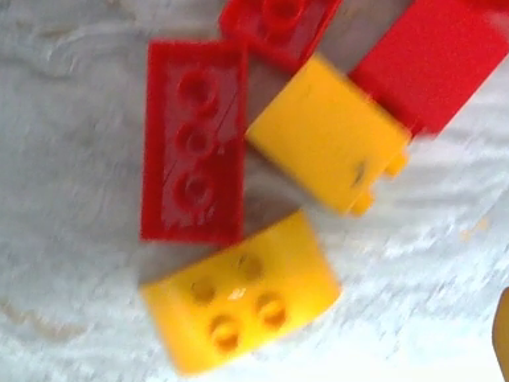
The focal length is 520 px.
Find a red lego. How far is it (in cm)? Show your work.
Location: (197, 78)
Edge pixels: (190, 242), (199, 43)
Size in pixels = sqrt((199 - 190)^2 + (242 - 43)^2) = 199 px
Real size: about 6.3 cm
Distance from the camera = focal length * real size / size in pixels = 520 * 6.3 / 199 = 16.5 cm
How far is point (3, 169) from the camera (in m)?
0.187
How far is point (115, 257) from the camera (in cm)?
18.3
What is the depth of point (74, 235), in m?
0.184
